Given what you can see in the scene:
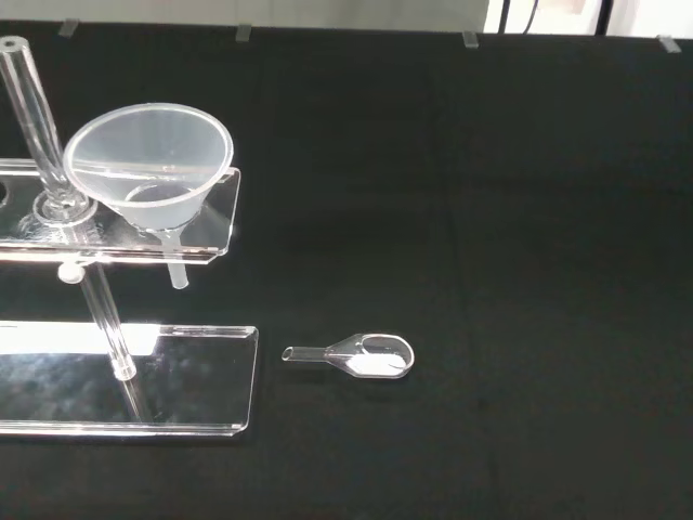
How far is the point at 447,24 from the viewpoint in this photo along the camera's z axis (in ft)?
3.956

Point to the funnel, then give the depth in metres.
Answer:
[149, 163], 0.397 metres

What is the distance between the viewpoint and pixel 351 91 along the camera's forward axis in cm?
82.3

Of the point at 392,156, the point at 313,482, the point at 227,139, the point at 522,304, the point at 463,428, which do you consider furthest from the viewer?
the point at 392,156

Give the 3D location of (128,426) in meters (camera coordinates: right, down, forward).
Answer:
(-0.164, 0.123, 0.495)

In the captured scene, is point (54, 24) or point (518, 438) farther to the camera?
point (54, 24)

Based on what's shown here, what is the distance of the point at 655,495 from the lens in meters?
0.480

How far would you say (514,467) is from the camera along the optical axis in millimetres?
489

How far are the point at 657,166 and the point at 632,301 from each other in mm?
219

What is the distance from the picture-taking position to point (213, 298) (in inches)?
23.01

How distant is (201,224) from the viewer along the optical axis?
0.384m

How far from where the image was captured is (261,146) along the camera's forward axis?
737mm

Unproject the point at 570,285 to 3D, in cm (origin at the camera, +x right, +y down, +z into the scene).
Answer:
(20.5, 2.3, 61.7)

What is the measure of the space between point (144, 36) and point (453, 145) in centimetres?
44.5

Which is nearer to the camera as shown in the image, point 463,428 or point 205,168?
point 205,168

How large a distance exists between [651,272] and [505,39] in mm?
443

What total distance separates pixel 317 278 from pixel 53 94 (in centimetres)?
42.2

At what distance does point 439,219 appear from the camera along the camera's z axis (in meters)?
0.669
